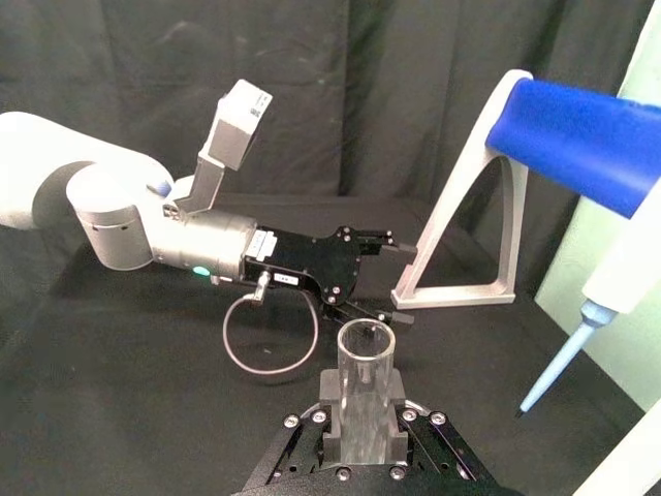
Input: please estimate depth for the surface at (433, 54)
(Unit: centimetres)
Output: ~70.0 centimetres
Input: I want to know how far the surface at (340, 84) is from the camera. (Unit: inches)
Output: ~28.0 inches
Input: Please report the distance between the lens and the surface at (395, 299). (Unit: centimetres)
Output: ~50.7 centimetres
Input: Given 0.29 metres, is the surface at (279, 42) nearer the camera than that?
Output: no
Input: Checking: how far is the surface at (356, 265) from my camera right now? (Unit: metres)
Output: ~0.359 metres
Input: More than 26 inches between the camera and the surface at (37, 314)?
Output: no
